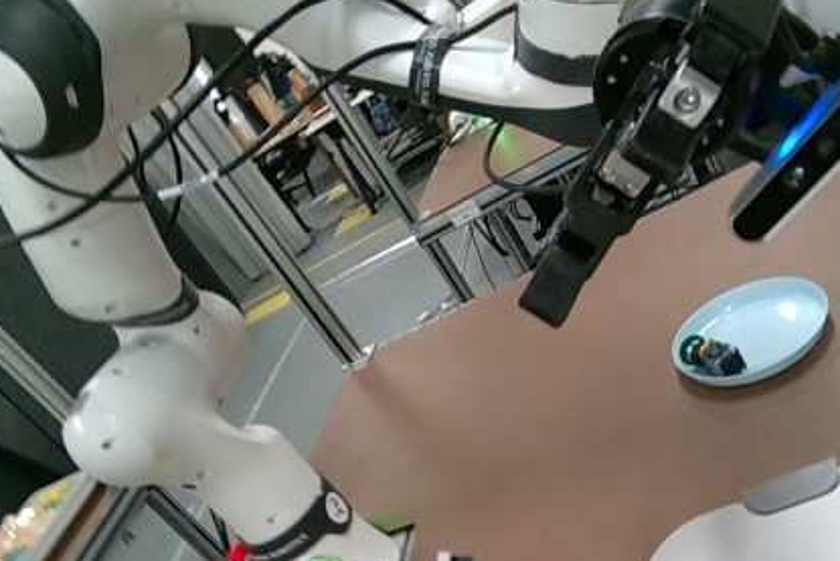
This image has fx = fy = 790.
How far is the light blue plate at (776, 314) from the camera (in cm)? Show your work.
True span ≈ 18.6 cm
Edges: (674, 366), (828, 300)
Span in pixels = √((828 - 674)² + (366 - 300)²) = 168 px
Depth = focal length × true span / span in pixels = 790 × 18.6 / 168 = 87.5 cm
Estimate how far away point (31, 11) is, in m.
0.504
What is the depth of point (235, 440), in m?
0.808
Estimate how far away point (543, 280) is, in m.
0.412
